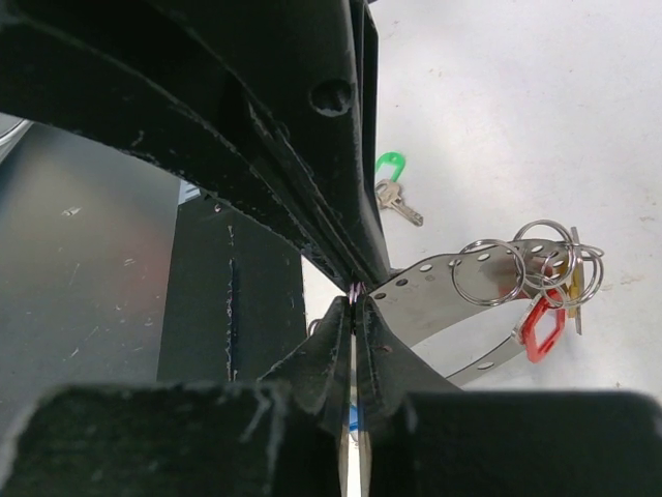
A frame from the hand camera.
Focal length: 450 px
How far off is pixel (644,105) from whoever took this picture?
11.6 in
does pixel (148,139) sit further than 4 in away from the lens
(yes/no)
No
which is deeper pixel (359,268) or pixel (19,250)
Pixel (19,250)
At what distance from the camera does pixel (239,200) appear?
3.9 in
Pixel (630,332) closer than pixel (164,150)? (yes/no)
No
Could you tell me how far apart pixel (359,268) and pixel (239,200) really are?
1.8 in
